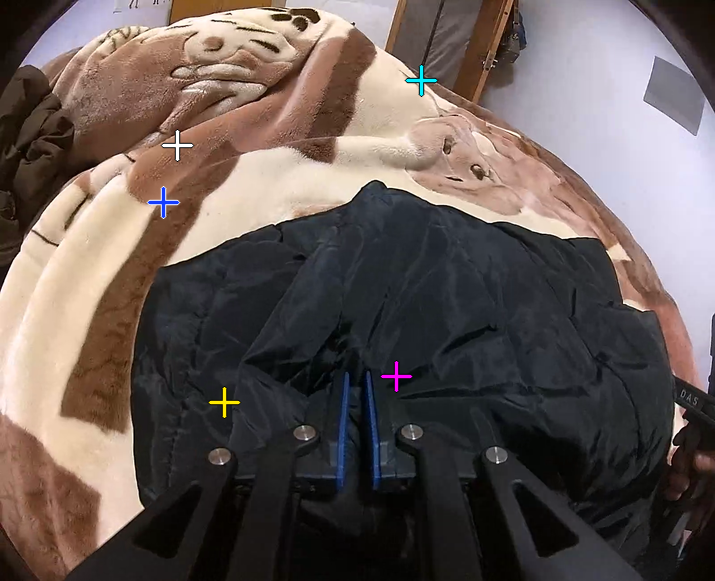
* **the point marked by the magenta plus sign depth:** 113 millimeters
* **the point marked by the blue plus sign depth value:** 225 millimeters
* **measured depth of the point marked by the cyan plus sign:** 591 millimeters
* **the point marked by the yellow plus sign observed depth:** 104 millimeters
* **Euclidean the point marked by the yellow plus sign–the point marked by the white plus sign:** 327 millimeters
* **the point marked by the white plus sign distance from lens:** 248 millimeters
